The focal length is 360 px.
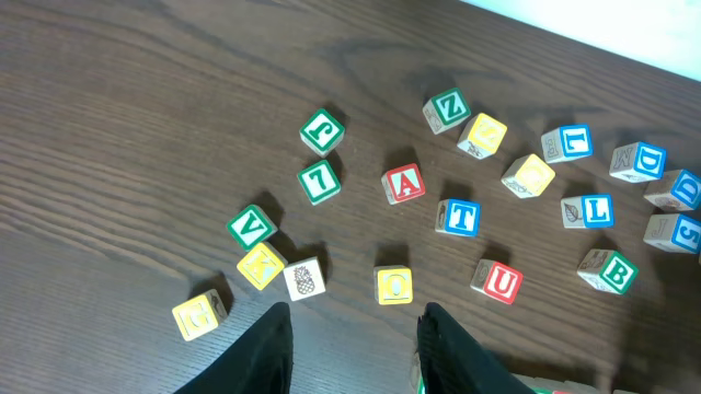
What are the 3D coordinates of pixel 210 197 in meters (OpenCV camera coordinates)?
(-0.135, 0.000, 0.336)

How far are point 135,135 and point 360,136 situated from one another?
0.216 m

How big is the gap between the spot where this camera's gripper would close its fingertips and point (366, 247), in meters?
0.249

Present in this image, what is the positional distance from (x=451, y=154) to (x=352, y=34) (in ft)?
0.522

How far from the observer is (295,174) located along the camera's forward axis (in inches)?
13.56

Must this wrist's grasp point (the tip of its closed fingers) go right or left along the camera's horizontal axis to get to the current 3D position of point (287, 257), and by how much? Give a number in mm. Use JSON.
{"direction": "left", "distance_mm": 61}

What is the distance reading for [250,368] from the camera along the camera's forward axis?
0.061 m

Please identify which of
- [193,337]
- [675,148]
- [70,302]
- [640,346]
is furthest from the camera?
[675,148]

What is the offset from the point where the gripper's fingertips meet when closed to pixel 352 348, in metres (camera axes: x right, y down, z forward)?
(0.000, 0.108, 0.238)

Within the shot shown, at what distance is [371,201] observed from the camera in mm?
347

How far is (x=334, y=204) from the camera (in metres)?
0.345

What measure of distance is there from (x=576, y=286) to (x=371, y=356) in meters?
0.217

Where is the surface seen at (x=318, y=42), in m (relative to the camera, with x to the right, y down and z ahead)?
(-0.035, -0.157, 0.358)

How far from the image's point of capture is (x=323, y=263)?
339 millimetres

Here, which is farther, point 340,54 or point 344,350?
point 340,54

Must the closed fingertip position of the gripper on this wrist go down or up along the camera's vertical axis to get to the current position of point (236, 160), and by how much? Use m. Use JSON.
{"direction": "up", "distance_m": 0.069}

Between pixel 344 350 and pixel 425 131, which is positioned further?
pixel 425 131

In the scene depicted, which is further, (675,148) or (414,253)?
(675,148)

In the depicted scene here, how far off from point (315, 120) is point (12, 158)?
284 millimetres

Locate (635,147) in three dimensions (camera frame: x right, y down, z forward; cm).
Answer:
(27.5, -4.9, 34.2)

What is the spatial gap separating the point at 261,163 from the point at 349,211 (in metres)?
0.097

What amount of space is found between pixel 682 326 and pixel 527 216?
0.644 feet

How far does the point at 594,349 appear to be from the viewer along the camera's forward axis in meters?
0.351

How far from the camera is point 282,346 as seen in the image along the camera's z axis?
0.082 metres

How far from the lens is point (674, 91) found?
384 millimetres

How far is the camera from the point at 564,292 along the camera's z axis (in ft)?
1.160

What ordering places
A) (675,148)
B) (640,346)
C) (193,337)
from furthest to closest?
(675,148) → (640,346) → (193,337)
